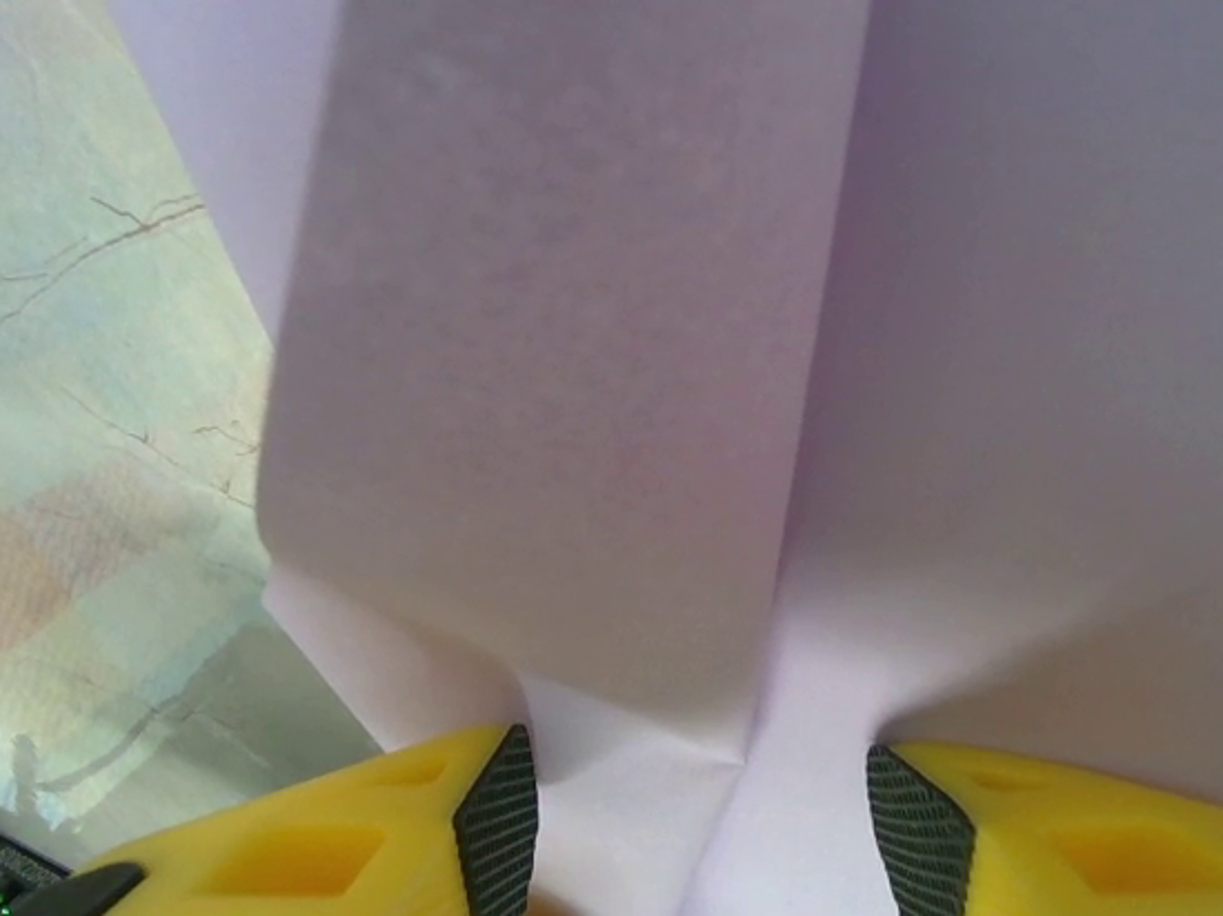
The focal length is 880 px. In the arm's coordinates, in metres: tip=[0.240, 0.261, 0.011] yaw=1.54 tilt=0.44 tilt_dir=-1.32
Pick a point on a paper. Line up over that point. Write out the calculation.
Paper: pixel (1108, 485)
Going straight down, the gripper lands at: (726, 745)
Gap right in the picture: about 0.030 m
Gap up in the picture: about 0.043 m
Picture right, in the arm's axes = (cos(yaw), sin(yaw)) = (cos(1.54), sin(1.54)) = (0.031, 1.000)
Picture up, in the arm's axes = (-sin(yaw), cos(yaw)) = (-1.000, 0.031)
Move = gap right * picture right + gap up * picture up = 0.030 * (0.031, 1.000) + 0.043 * (-1.000, 0.031) = (-0.042, 0.031) m
Target = tip + move = (0.240, 0.261) + (-0.042, 0.031) = (0.198, 0.292) m
Distance to move = sqrt((-0.042)^2 + 0.031^2) = 0.052 m
Already lined up (within 0.02 m)? 0.052 >= 0.02, so no
